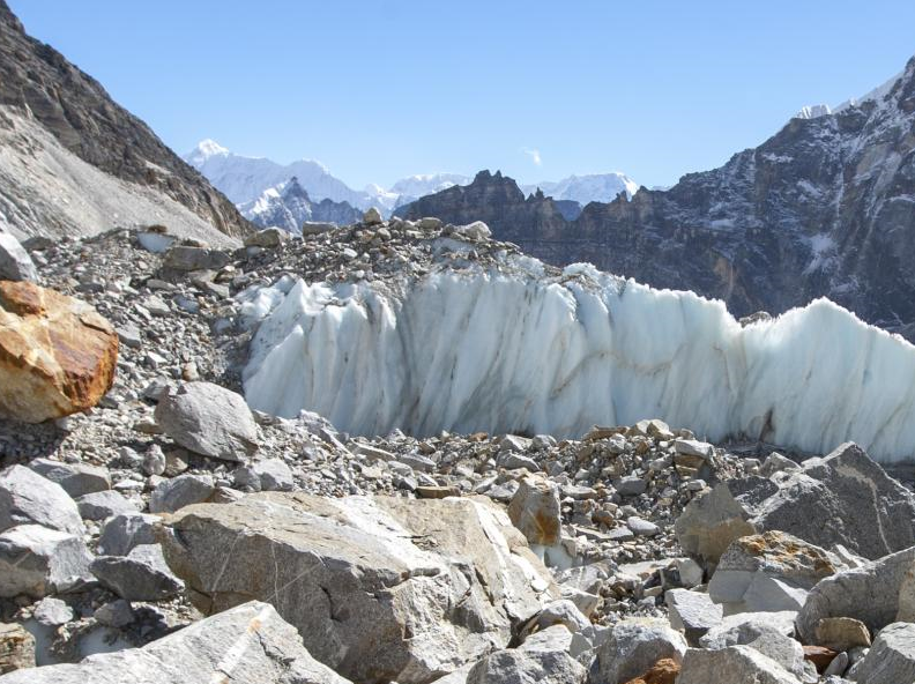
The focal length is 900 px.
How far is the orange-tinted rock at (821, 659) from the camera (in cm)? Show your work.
Edges: (804, 645), (828, 666)
Physical size: about 17.7 cm
Apparent size = sqrt((828 - 804)^2 + (666 - 645)^2) = 32 px
Depth = focal length * physical size / apparent size = 900 * 17.7 / 32 = 497.8 cm
